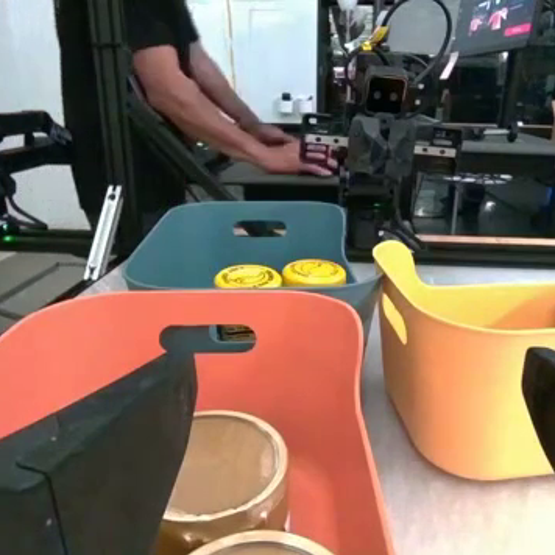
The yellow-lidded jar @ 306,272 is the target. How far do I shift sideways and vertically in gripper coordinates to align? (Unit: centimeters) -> Left: 2 cm, down: 7 cm.
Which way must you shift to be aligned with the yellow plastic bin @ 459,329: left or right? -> Right.
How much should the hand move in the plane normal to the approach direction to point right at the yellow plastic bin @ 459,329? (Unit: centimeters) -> Right: 7 cm, down: 7 cm.
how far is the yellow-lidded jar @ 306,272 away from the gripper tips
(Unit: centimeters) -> 28 cm.
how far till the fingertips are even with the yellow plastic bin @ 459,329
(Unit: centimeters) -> 15 cm.
